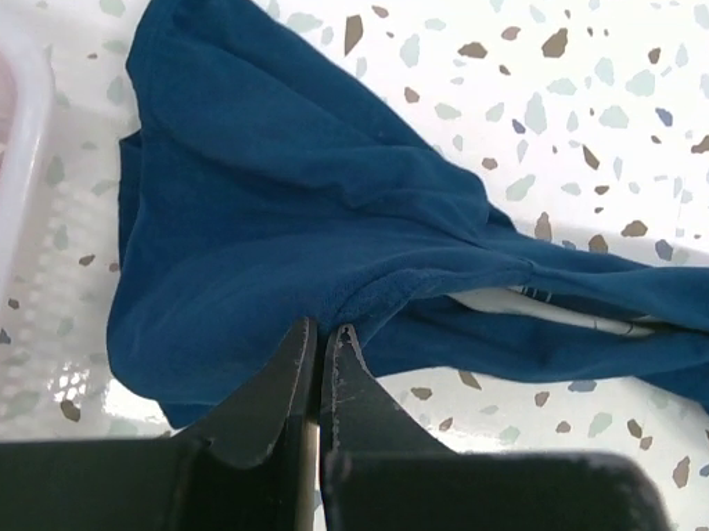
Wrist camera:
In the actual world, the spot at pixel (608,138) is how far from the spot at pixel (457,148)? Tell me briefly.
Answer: I get 107 millimeters.
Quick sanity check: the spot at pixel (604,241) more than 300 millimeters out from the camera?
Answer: yes
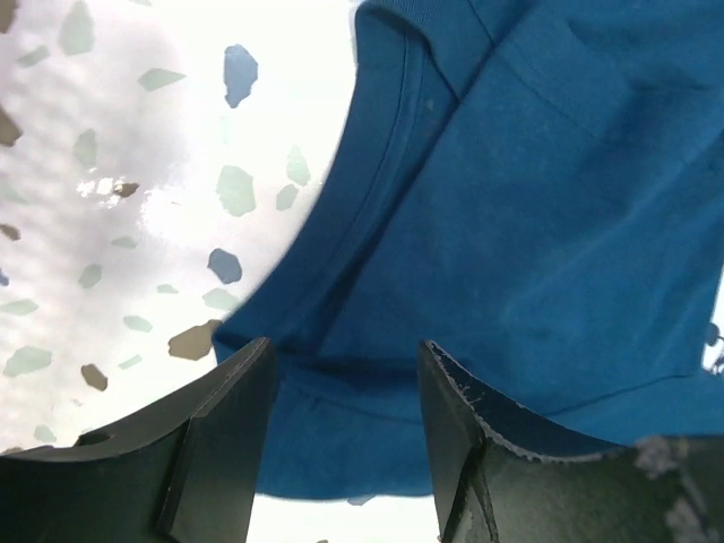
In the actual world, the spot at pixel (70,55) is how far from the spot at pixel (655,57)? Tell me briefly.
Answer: I get 221 millimeters.
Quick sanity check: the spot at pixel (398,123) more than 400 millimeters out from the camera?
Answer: no
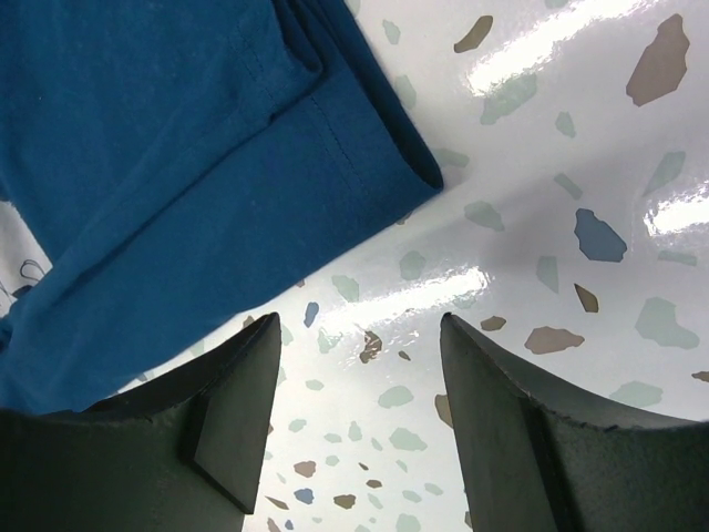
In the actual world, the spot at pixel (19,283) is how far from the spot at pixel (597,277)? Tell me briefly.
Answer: I get 375 millimeters.
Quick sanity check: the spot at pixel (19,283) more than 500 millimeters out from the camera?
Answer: no
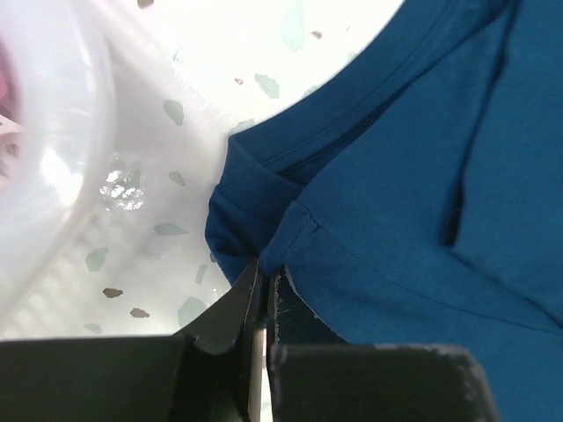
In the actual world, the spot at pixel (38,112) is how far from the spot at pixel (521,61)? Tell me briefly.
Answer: I get 215 millimeters.
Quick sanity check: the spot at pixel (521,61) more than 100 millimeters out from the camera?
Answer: yes
